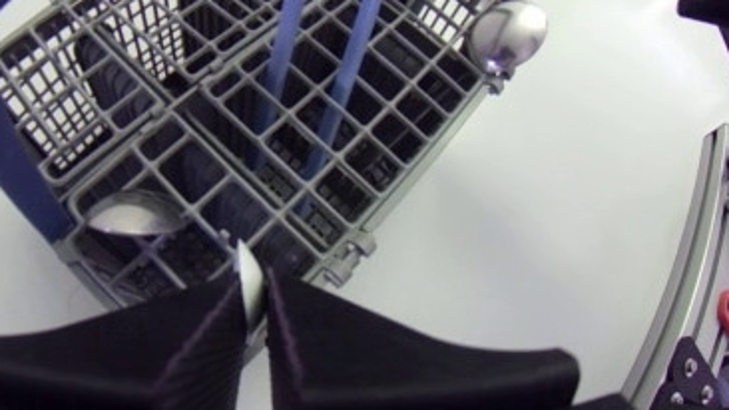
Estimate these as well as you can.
Between the surface at 164,221 and the surface at 38,245, the one that comes first in depth is the surface at 164,221.
Between the surface at 357,349 and the surface at 228,156, the one that comes first in depth is the surface at 357,349.
Between the surface at 638,313 and the surface at 76,317, the one that comes first in depth is the surface at 76,317.
The real-world distance between the surface at 38,245 and the surface at 357,349 is approximately 23.8 cm.
The surface at 164,221 lies at a distance from the surface at 76,317 of about 14.2 cm.
